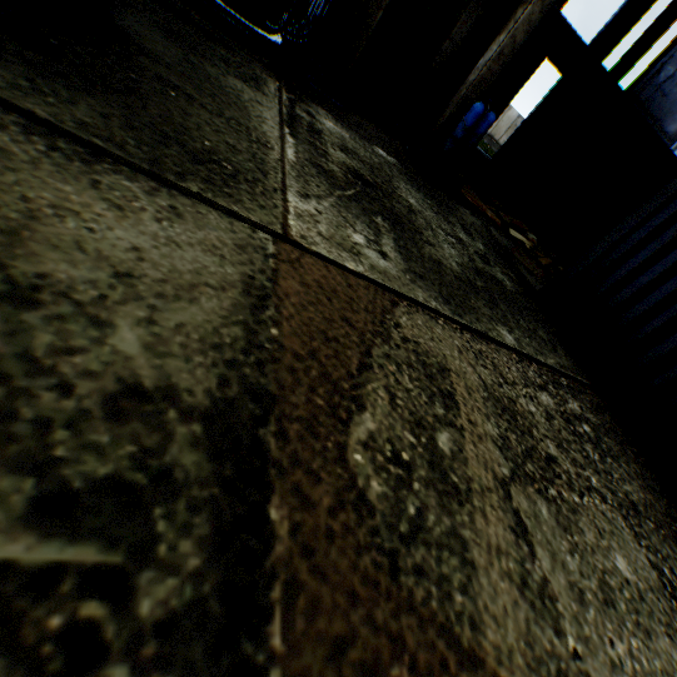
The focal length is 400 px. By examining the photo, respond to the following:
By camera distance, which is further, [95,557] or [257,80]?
[257,80]

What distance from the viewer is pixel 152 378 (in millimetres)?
1516

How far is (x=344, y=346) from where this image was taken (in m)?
2.32

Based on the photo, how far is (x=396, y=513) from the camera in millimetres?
1711

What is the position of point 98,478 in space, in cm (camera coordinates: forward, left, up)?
(121, 69, -41)

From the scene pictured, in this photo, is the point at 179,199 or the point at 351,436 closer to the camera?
the point at 351,436

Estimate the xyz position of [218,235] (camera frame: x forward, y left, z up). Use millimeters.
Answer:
(2348, 679, 586)

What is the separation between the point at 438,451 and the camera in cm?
216

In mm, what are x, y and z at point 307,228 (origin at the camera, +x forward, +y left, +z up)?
(3054, 226, 830)

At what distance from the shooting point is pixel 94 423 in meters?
1.30

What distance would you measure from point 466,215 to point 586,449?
4.76m

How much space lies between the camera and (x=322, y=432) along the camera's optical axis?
1790 millimetres

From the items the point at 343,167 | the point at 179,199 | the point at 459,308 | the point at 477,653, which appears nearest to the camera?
the point at 477,653

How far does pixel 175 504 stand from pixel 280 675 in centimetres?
56

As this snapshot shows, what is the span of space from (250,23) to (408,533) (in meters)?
6.95

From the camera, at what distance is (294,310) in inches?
89.6

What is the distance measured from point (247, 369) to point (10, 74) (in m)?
2.10

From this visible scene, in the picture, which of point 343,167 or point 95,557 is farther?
point 343,167

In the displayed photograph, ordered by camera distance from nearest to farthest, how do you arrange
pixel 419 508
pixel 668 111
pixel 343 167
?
pixel 419 508, pixel 343 167, pixel 668 111

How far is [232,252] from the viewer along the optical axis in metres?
2.32

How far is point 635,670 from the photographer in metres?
1.87

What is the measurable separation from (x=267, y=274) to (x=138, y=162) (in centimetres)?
97

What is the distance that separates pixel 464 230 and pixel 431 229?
4.38 feet
